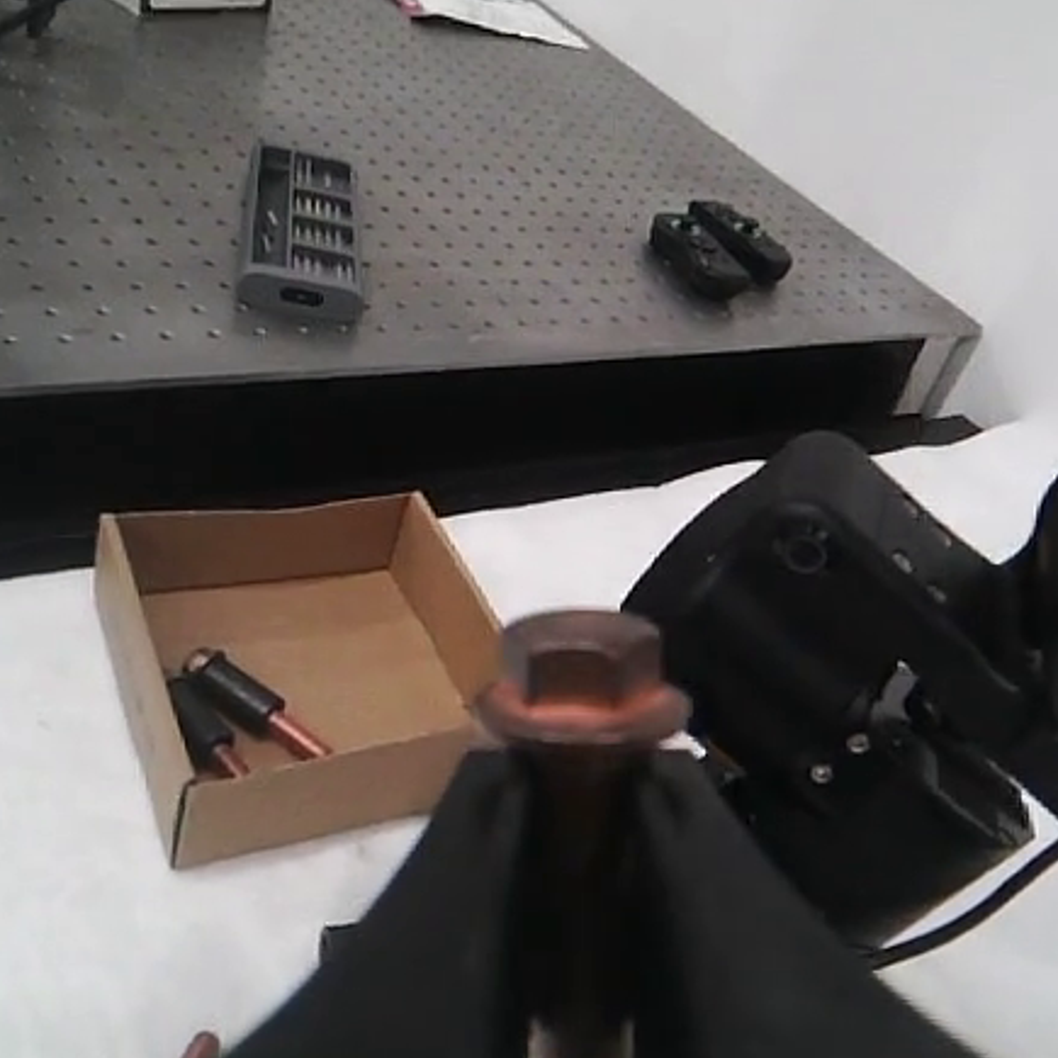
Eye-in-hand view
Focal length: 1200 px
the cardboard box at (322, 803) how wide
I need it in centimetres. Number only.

15.7

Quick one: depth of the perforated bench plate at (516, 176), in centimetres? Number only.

96.5

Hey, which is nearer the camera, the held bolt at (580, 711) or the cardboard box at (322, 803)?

held bolt

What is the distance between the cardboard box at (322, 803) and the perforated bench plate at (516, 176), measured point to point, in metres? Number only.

0.634

